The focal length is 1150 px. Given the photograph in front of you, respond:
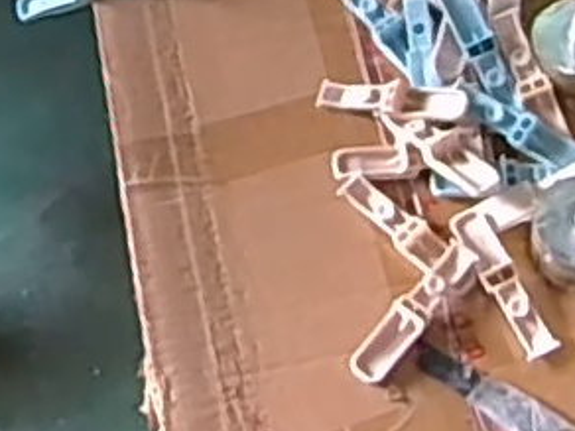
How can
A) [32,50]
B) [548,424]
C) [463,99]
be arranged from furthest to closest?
[32,50]
[463,99]
[548,424]

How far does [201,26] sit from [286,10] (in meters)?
0.058

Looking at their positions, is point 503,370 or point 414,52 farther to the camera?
point 414,52

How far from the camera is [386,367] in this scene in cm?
65.1

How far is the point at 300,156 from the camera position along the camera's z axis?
723 mm

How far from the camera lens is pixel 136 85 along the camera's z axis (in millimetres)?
745

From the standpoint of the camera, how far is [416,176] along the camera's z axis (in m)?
0.710

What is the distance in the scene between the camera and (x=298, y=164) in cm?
72.1

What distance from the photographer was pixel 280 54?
2.497 feet

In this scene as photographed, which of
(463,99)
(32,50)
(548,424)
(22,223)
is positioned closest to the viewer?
(548,424)

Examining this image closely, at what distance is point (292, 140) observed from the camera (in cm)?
72.9

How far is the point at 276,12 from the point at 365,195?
156 mm

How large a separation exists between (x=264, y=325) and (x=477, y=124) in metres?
0.181

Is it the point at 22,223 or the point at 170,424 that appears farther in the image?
the point at 22,223

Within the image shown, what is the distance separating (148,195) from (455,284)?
19.3 centimetres

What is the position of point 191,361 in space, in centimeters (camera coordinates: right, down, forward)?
(-5.4, 8.2, 65.7)

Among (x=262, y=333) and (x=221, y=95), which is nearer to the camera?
(x=262, y=333)

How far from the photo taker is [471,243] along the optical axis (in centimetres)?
68.1

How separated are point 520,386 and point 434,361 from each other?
51 millimetres

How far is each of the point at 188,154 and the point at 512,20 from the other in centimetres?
22.0

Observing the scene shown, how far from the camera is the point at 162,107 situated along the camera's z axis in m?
0.738

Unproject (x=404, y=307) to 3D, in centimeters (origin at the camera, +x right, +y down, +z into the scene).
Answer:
(6.7, 5.3, 66.0)

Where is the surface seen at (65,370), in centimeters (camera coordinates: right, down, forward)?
(-19.0, 13.4, 100.5)
